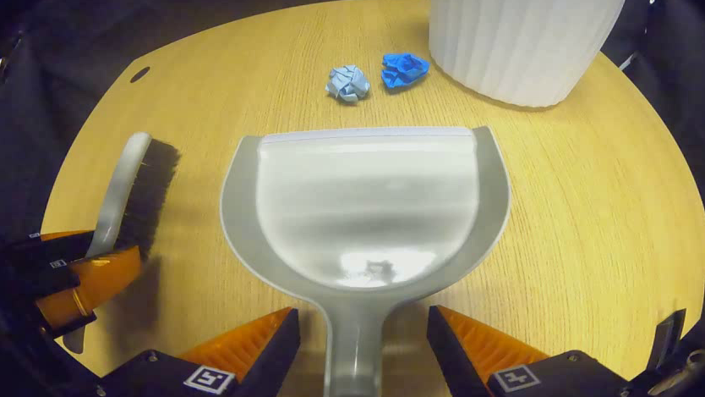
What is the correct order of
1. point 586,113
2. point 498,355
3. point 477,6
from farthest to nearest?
point 586,113 > point 477,6 > point 498,355

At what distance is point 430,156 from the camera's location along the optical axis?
210mm

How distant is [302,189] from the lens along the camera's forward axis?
0.213m

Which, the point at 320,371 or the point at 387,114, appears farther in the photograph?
the point at 387,114

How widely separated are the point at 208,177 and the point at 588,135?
40.9cm

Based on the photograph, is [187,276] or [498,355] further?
[187,276]

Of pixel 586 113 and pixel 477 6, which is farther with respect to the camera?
pixel 586 113

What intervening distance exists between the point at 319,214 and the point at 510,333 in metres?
0.177

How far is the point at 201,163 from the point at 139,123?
0.655 feet

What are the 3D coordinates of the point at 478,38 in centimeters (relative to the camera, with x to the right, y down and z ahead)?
(11.0, -16.2, 18.2)

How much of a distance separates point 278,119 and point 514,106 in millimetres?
250

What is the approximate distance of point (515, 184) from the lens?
0.653ft

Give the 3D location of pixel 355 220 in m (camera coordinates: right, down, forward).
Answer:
(0.002, 0.018, 0.198)

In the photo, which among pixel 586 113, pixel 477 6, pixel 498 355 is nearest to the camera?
pixel 498 355

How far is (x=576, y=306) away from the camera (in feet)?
0.476

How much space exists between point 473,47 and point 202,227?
1.014ft

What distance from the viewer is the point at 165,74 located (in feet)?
1.160

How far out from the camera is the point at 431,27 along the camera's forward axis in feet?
0.771

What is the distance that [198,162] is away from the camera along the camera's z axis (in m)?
0.249

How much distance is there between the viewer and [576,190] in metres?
0.187

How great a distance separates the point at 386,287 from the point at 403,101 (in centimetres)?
19.8

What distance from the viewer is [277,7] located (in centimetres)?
40.3

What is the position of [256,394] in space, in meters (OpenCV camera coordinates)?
(-0.038, 0.084, 0.073)
